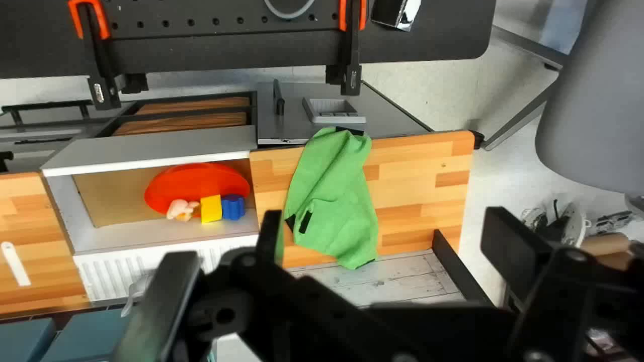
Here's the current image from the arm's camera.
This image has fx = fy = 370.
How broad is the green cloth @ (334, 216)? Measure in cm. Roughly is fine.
15 cm.
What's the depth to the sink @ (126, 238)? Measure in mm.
689 mm.
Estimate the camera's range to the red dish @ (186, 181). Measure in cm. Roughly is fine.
66 cm.
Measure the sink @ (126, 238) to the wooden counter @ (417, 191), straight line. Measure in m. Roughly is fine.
0.55 m.
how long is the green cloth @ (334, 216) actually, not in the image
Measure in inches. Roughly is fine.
9 in.
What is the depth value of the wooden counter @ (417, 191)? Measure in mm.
669 mm.
